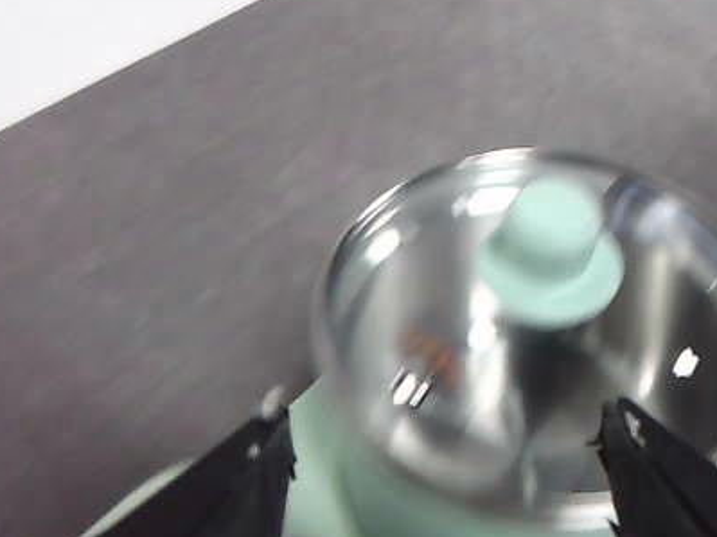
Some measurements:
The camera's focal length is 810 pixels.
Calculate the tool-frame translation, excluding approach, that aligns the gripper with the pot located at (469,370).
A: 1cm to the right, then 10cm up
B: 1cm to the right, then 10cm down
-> B
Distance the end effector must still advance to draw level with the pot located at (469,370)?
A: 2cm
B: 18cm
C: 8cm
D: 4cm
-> B
